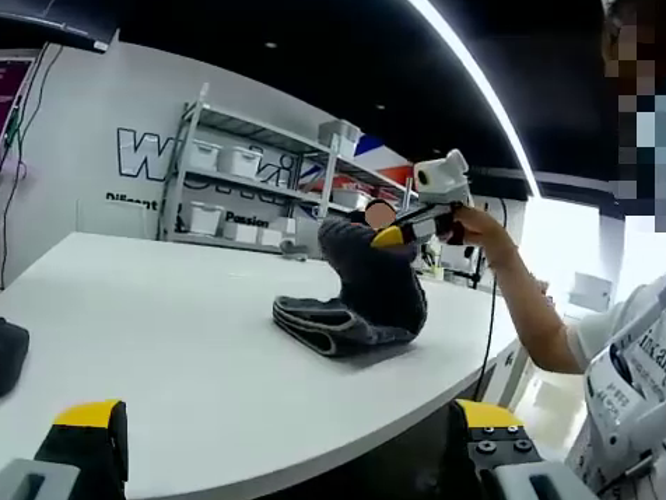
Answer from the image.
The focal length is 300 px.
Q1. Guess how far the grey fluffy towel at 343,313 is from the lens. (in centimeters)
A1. Roughly 32.1 centimeters.

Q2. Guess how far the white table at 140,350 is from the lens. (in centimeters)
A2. Roughly 21.9 centimeters.

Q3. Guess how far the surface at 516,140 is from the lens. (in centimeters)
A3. Roughly 304.5 centimeters.

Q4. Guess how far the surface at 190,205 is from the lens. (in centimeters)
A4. Roughly 229.7 centimeters.

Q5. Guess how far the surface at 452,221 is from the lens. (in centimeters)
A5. Roughly 41.2 centimeters.

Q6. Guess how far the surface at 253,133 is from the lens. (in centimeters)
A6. Roughly 278.3 centimeters.

